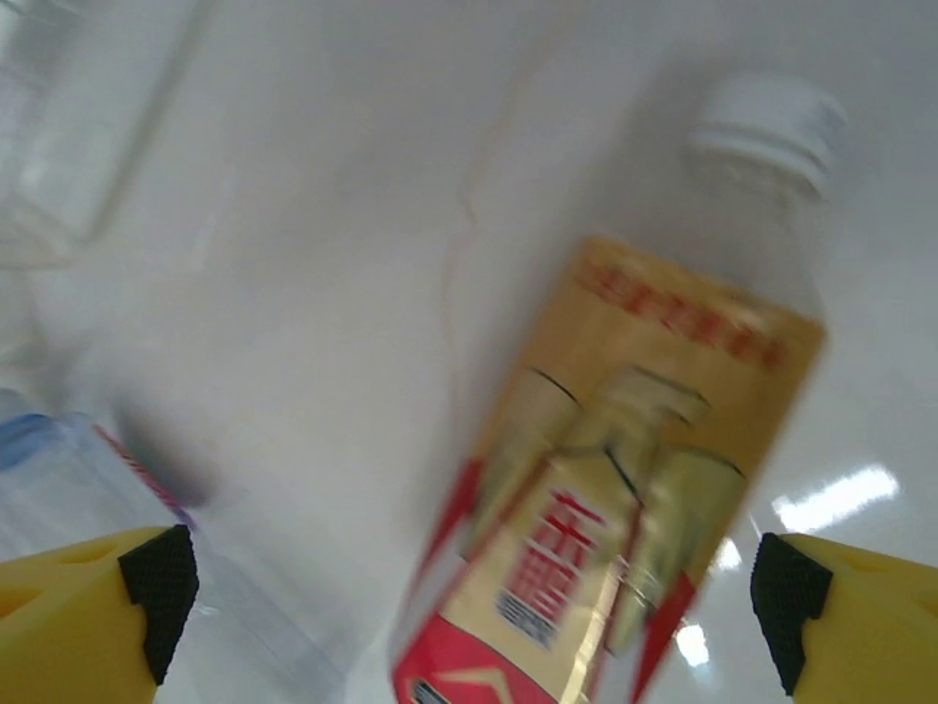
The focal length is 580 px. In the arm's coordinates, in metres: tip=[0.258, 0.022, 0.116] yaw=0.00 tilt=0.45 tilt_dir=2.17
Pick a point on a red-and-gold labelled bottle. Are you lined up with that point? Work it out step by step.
Red-and-gold labelled bottle: at (632, 442)
Where the gripper would land: (527, 468)
Gap right in the image: about 0.025 m
Gap up in the image: about 0.008 m
Image right, in the arm's axes = (cos(yaw), sin(yaw)) = (cos(0.00), sin(0.00)) = (1.000, 0.000)
Image up, in the arm's axes = (-sin(yaw), cos(yaw)) = (0.000, 1.000)
Move = gap right * image right + gap up * image up = 0.025 * (1.000, 0.000) + 0.008 * (0.000, 1.000) = (0.025, 0.008) m
Goal = tip + move = (0.258, 0.022) + (0.025, 0.008) = (0.283, 0.030) m
Distance to move = sqrt(0.025^2 + 0.008^2) = 0.026 m
Lined up (within 0.02 m)? 0.026 >= 0.02, so no
